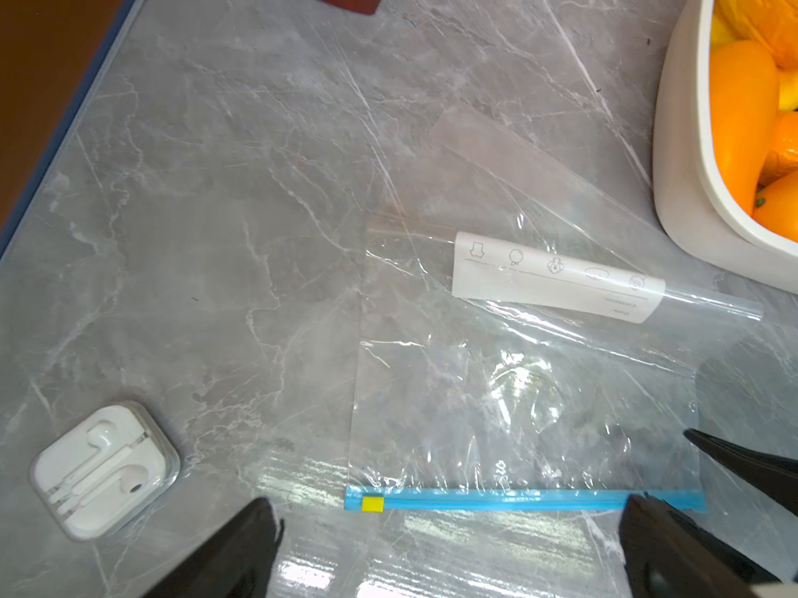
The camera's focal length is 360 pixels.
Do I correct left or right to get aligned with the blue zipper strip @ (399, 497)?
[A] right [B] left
B
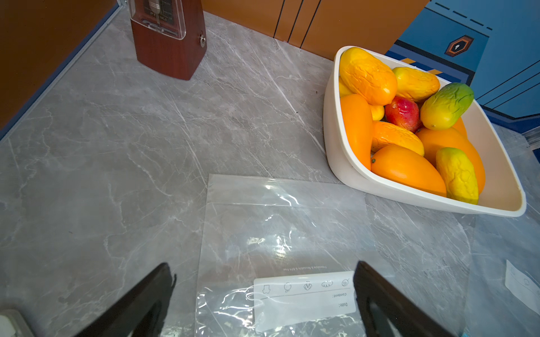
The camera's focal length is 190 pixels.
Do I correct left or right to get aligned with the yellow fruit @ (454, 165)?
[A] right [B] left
A
